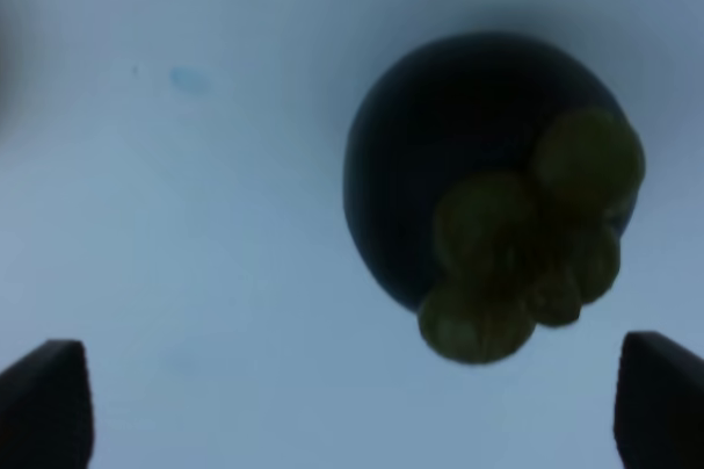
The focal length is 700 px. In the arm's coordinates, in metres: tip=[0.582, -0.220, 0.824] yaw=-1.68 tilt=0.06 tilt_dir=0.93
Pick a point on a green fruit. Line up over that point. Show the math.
Green fruit: pixel (589, 156)
Where the gripper would land: (351, 180)
Offset right in the image ≈ 0.048 m
Offset up in the image ≈ 0.026 m
Image right, in the arm's axes = (cos(yaw), sin(yaw)) = (cos(-1.68), sin(-1.68)) = (-0.109, -0.994)
Image up, in the arm's axes = (-sin(yaw), cos(yaw)) = (0.994, -0.109)
Move = offset right × image right + offset up × image up = 0.048 × (-0.109, -0.994) + 0.026 × (0.994, -0.109) = (0.021, -0.051) m
Goal = tip + move = (0.582, -0.220) + (0.021, -0.051) = (0.603, -0.271) m
Length of the move = √(0.021² + (-0.051)²) = 0.055 m
Lined up before moving (within 0.02 m)? 0.055 ≥ 0.02, so no
